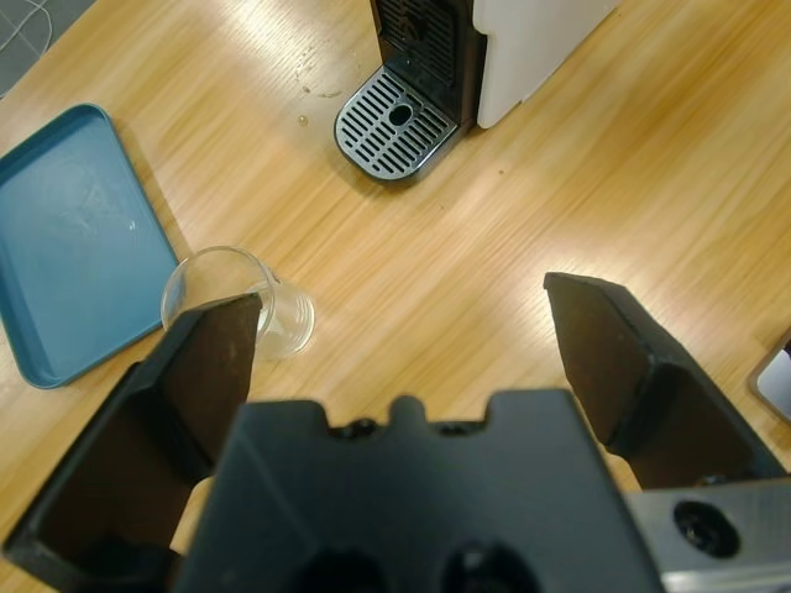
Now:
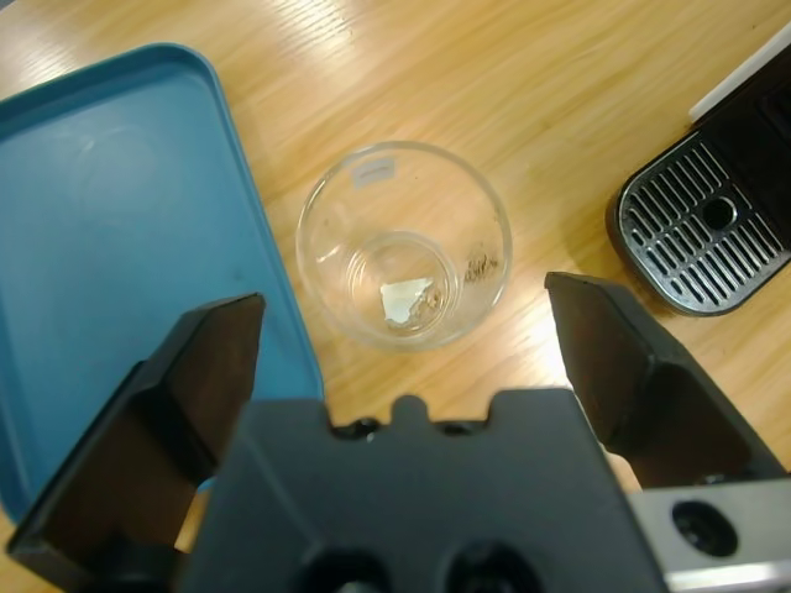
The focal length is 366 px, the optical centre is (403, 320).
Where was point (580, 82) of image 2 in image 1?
[326, 57]
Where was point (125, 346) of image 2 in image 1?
[80, 279]
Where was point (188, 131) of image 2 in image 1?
[99, 151]
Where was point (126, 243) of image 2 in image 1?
[74, 222]
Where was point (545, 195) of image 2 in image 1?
[311, 135]
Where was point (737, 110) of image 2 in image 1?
[384, 45]
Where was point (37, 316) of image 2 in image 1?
[34, 274]
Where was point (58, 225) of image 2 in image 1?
[39, 221]
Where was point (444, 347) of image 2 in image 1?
[258, 242]
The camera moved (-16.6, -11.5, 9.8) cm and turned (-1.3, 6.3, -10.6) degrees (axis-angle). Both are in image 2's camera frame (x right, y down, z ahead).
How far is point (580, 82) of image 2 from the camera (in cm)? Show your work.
In image 1: (326, 57)
Lens distortion: small
Without the rotation = (326, 57) rotated by (1.3, -6.3, 10.6) degrees = (335, 24)
Shift in x = 335 - 580 = -245 px
Pixels from centre = 335 - 403 = -68 px
Depth = (focal length · move right - pixels from centre · move ahead) / shift = (366 · (-16.6) - (-68) · 9.8) / (-245) = (-6075.6 - (-666.4)) / (-245) = -5409.2 / (-245) = 22.1 cm
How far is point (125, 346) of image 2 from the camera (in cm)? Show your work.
In image 1: (80, 279)
Lens distortion: small
Without the rotation = (80, 279) rotated by (1.3, -6.3, 10.6) degrees = (15, 196)
Shift in y = 196 - 346 = -150 px
Pixels from centre = 196 - 320 = -124 px
Depth = (focal length · move down - pixels from centre · move ahead) / shift = (366 · (-11.5) - (-124) · 9.8) / (-150) = (-4209 - (-1215.2)) / (-150) = -2993.8 / (-150) = 20.0 cm
